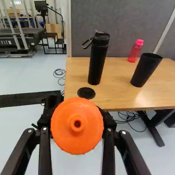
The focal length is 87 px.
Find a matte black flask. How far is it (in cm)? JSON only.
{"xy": [98, 59], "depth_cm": 39.4}
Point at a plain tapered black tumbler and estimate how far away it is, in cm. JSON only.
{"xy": [144, 71], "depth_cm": 42.5}
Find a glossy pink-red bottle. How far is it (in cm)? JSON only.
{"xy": [136, 50], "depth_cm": 68.1}
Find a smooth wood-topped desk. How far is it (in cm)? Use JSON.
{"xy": [118, 98], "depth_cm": 42.6}
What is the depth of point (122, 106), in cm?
38.5
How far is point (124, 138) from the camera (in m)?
0.110
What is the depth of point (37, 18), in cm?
450.8
